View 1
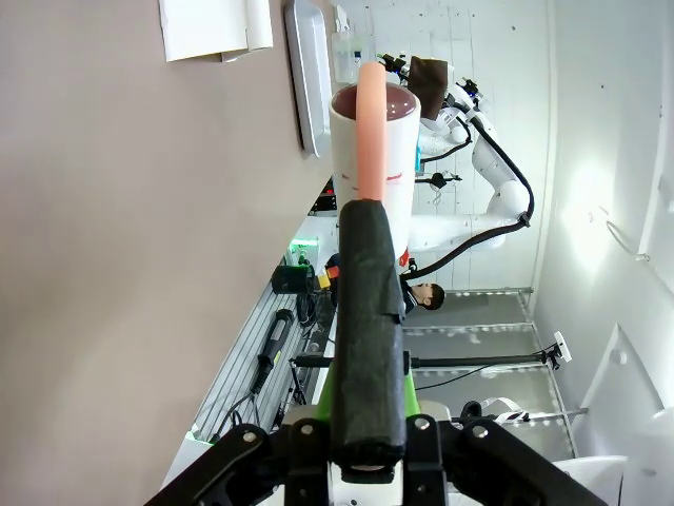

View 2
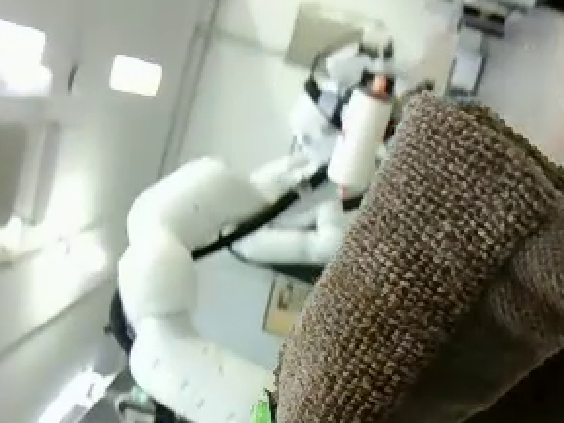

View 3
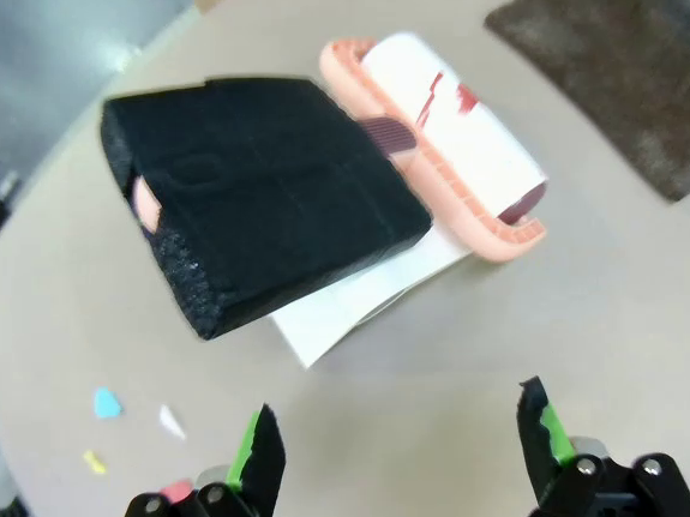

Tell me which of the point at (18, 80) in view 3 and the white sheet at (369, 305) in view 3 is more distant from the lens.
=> The point at (18, 80) in view 3 is farther.
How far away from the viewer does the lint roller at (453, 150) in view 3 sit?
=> Approximately 0.18 m.
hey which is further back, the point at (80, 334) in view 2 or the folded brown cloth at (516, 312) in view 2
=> It would be the point at (80, 334) in view 2.
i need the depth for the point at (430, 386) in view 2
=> Roughly 0.11 m from the viewpoint.
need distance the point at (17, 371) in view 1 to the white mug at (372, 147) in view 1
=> approx 0.23 m
